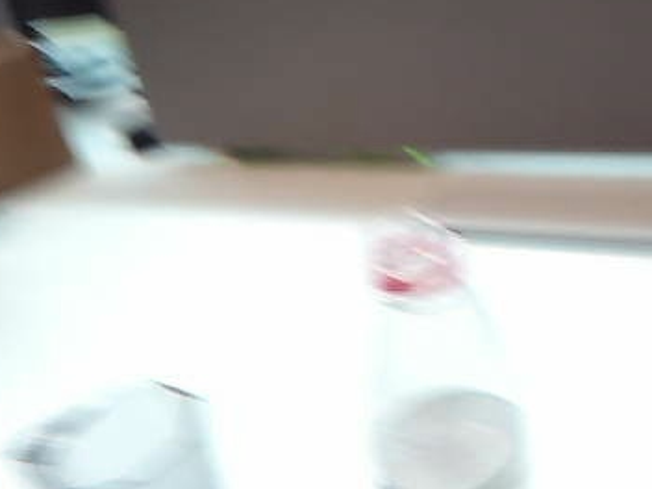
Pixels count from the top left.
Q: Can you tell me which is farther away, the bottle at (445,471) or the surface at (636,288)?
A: surface at (636,288)
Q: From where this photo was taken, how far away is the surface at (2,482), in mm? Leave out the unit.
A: 596
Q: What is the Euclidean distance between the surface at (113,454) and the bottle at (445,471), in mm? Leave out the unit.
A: 219
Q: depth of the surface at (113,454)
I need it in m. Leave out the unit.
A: 0.450
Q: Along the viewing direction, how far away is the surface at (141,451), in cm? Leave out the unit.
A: 44.9
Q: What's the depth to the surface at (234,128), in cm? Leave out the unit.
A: 100.0
